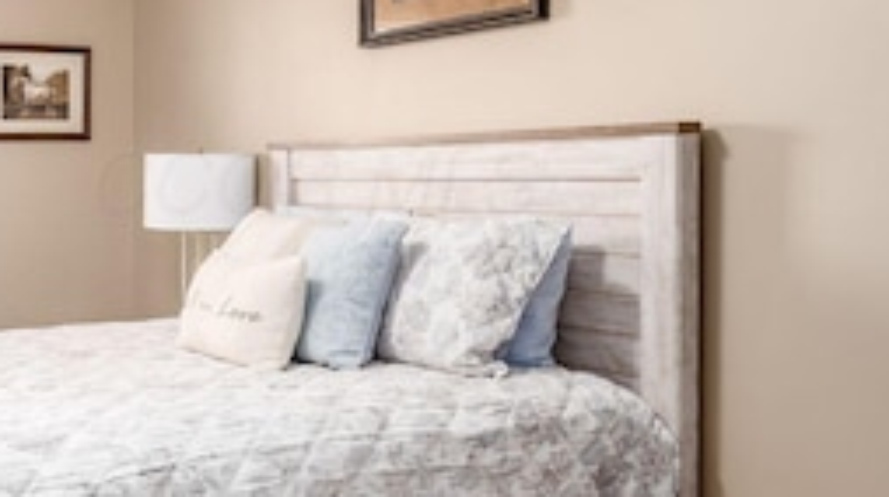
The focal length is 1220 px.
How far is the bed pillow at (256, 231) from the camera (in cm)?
341.4
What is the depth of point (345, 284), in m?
3.076
